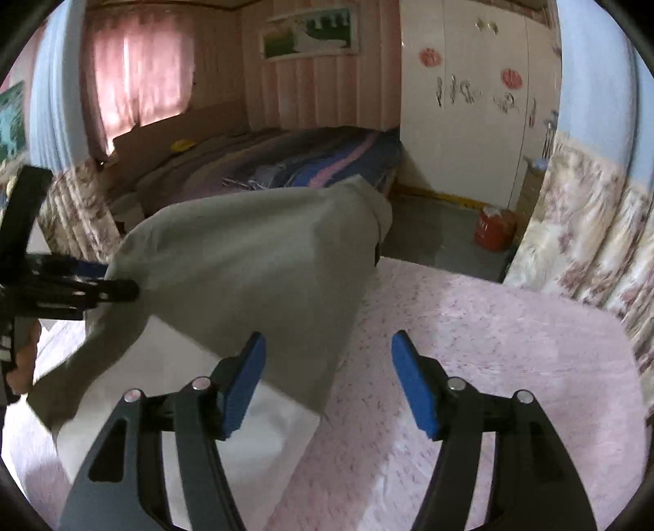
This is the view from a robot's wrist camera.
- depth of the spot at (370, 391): 21.0 centimetres.
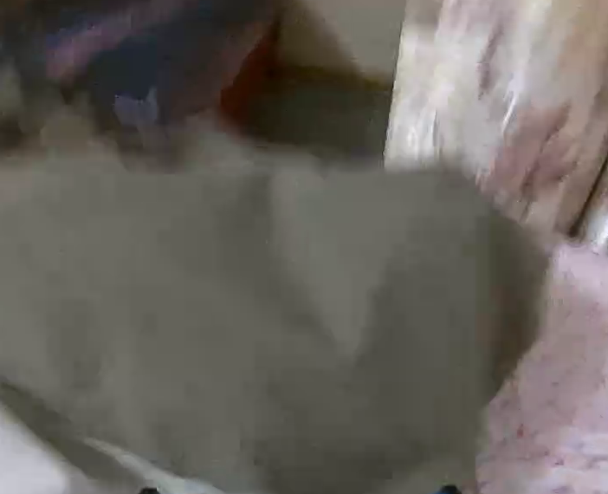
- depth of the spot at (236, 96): 177.1 centimetres.
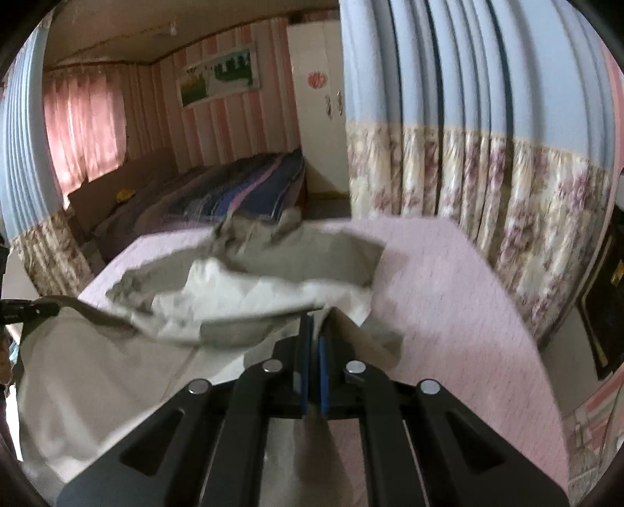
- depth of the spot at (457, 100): 39.7 centimetres.
